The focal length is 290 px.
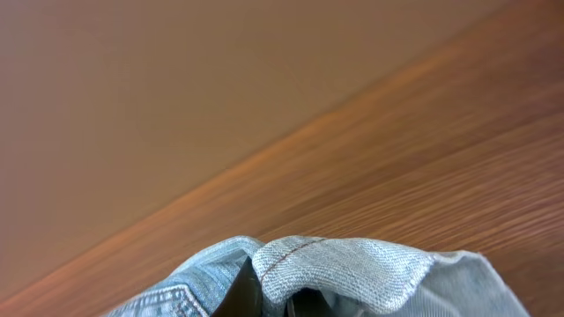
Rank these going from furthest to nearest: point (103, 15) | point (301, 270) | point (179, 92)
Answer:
point (179, 92), point (103, 15), point (301, 270)

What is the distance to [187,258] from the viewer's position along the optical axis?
264 millimetres

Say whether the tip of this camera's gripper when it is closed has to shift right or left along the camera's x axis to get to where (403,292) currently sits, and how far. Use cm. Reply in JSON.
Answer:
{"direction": "right", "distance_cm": 3.6}

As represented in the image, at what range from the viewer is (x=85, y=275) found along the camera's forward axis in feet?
1.080

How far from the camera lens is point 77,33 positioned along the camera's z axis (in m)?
0.203

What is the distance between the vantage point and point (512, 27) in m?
0.245

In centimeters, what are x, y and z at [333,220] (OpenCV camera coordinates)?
(4.1, 4.7, 21.5)

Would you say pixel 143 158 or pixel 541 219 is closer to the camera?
pixel 541 219

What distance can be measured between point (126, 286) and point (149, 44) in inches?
9.09

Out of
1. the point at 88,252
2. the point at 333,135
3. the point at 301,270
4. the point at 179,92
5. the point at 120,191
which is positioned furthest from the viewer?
the point at 88,252

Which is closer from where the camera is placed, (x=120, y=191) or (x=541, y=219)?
(x=541, y=219)

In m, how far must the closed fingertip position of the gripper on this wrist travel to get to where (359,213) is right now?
0.128

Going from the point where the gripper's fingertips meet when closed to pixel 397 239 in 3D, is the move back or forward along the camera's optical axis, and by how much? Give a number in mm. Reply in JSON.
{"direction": "forward", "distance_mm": 89}

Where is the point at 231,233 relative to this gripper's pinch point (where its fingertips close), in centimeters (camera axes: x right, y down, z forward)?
(-4.3, 3.4, 16.2)

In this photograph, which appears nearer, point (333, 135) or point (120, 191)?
point (333, 135)

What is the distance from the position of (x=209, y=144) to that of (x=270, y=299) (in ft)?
0.785

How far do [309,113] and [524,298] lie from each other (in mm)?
211

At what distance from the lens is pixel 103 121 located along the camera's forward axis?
25.1 cm

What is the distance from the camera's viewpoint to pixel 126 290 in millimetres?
279

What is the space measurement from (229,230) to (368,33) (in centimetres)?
21.5

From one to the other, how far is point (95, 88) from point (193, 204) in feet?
0.476

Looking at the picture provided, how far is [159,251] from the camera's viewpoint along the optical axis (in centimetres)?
29.0

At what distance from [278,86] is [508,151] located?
18.1 cm

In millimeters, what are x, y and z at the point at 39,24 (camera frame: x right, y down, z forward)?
(-166, -92, 195)

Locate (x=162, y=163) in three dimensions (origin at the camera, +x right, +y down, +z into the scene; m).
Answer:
(-0.120, 0.006, 0.294)

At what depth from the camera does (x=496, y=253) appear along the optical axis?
153 millimetres

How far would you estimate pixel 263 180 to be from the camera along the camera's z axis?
0.279 meters
